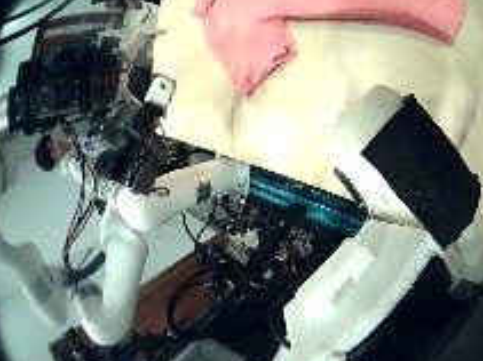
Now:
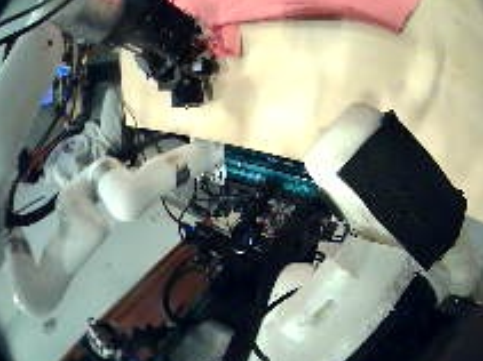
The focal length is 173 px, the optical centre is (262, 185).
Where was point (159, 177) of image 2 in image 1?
[181, 192]
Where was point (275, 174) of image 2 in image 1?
[299, 200]
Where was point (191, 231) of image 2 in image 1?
[207, 254]
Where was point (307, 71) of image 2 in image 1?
[343, 99]
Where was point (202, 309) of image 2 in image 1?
[206, 324]
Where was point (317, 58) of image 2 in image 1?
[353, 86]
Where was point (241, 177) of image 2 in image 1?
[263, 198]
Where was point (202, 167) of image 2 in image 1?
[224, 185]
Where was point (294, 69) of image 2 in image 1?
[329, 96]
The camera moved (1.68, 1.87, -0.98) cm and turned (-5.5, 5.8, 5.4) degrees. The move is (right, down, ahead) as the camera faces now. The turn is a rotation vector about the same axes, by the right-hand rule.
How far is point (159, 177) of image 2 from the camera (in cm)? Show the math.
Match in image 1: (181, 192)
Lens distortion: too large to triangulate
Depth ≈ 33.8 cm
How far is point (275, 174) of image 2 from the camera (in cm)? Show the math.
Match in image 1: (299, 200)
Lens distortion: small
With the camera's turn undone = (299, 200) rotated by (5.5, -5.8, -5.4) degrees = (281, 181)
Shift in y = 181 - 174 = 7 px, too small to triangulate
Depth ≈ 45.5 cm
